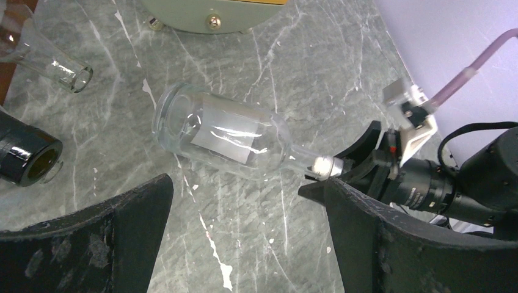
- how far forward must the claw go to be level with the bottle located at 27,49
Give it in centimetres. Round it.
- Around 12 centimetres forward.
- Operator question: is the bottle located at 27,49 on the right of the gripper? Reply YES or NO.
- NO
